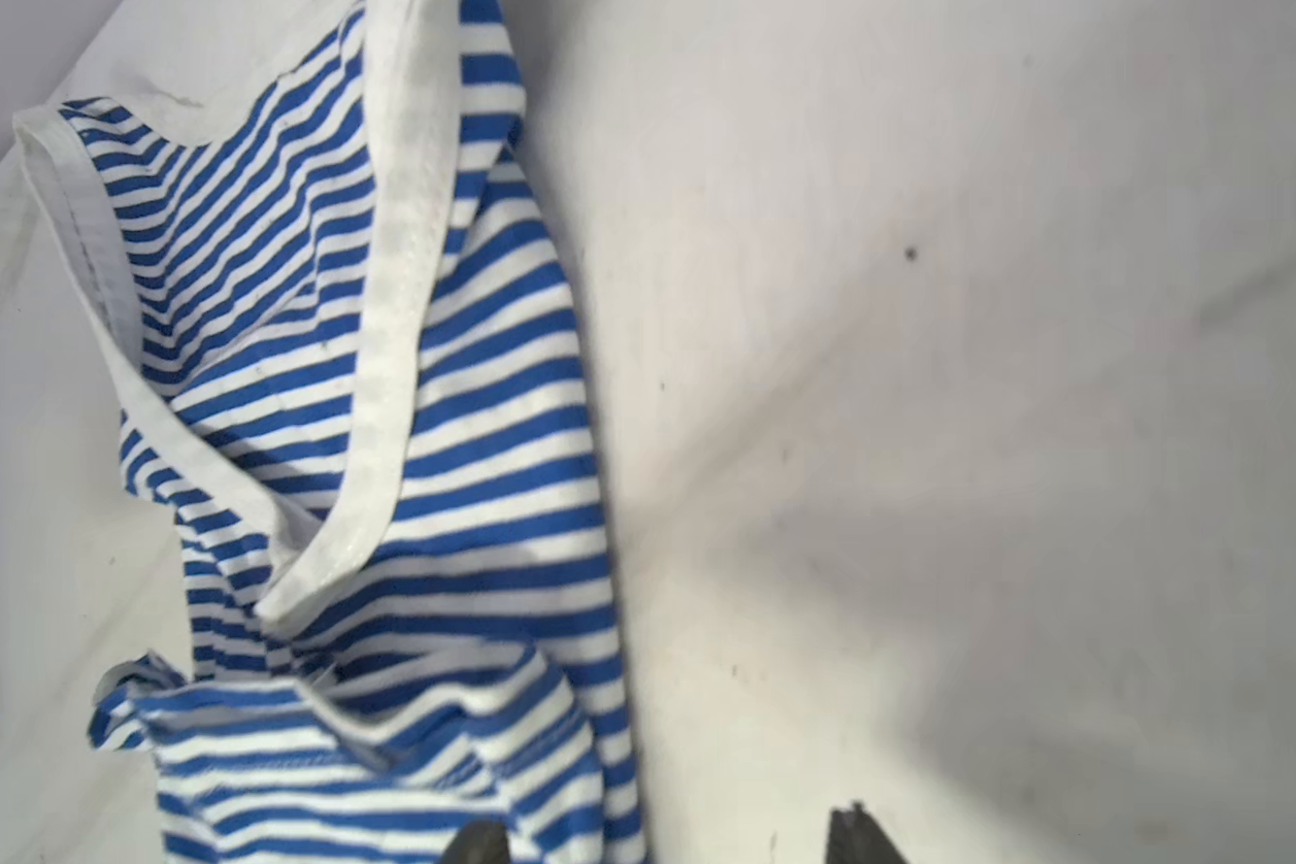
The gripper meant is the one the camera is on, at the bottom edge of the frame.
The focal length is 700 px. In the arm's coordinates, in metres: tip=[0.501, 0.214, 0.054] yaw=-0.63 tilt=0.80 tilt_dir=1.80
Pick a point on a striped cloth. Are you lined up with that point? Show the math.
Striped cloth: pixel (400, 703)
Where the gripper would land if it went straight down: (777, 779)
Offset right in the picture ≈ -0.076 m
Offset up in the picture ≈ 0.004 m
Picture right, in the arm's axes = (cos(yaw), sin(yaw)) = (cos(-0.63), sin(-0.63)) = (0.808, -0.589)
Picture up, in the arm's axes = (-sin(yaw), cos(yaw)) = (0.589, 0.808)
Move = offset right · picture right + offset up · picture up = -0.076 · (0.808, -0.589) + 0.004 · (0.589, 0.808) = (-0.059, 0.048) m
Target = tip + move = (0.501, 0.214) + (-0.059, 0.048) = (0.442, 0.262) m
Length of the move = √((-0.059)² + 0.048²) = 0.076 m
Lined up (within 0.02 m)? 0.076 ≥ 0.02, so no
